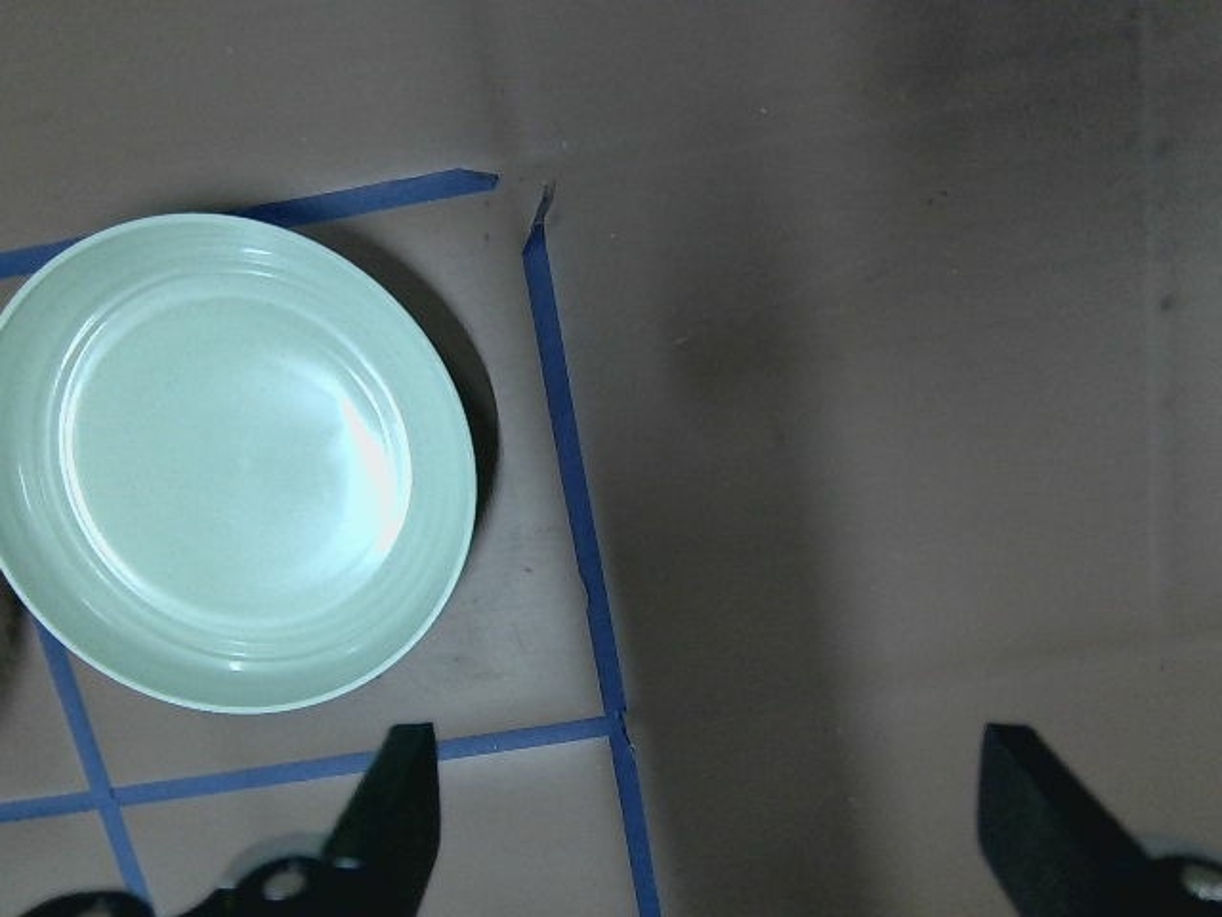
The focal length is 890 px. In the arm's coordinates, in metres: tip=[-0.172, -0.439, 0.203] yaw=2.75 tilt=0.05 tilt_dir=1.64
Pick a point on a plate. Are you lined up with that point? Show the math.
Plate: at (239, 467)
Where the gripper would land: (638, 520)
Offset right in the picture ≈ -0.162 m
Offset up in the picture ≈ 0.026 m
Picture right, in the arm's axes = (cos(yaw), sin(yaw)) = (cos(2.75), sin(2.75)) = (-0.924, 0.382)
Picture up, in the arm's axes = (-sin(yaw), cos(yaw)) = (-0.382, -0.924)
Move = offset right * picture right + offset up * picture up = -0.162 * (-0.924, 0.382) + 0.026 * (-0.382, -0.924) = (0.140, -0.086) m
Goal = tip + move = (-0.172, -0.439) + (0.140, -0.086) = (-0.032, -0.525) m
Length of the move = sqrt(0.140^2 + (-0.086)^2) = 0.164 m
Lined up (within 0.02 m)? 0.164 >= 0.02, so no
